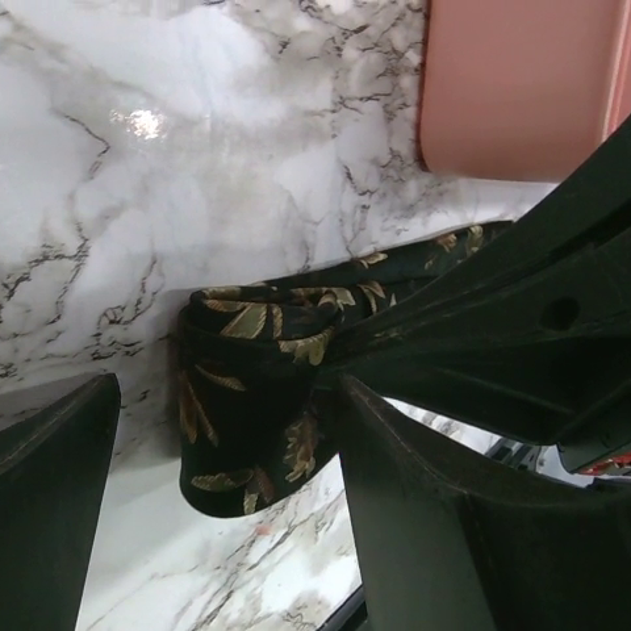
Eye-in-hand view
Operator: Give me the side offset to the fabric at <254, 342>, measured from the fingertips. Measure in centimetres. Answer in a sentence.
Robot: That's 0.9 cm to the right.
